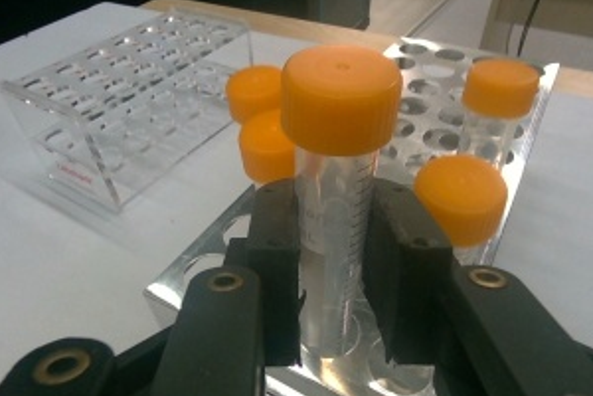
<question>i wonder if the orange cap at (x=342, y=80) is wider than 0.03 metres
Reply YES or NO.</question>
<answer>NO</answer>
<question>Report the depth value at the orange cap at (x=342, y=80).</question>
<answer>6.6 centimetres</answer>
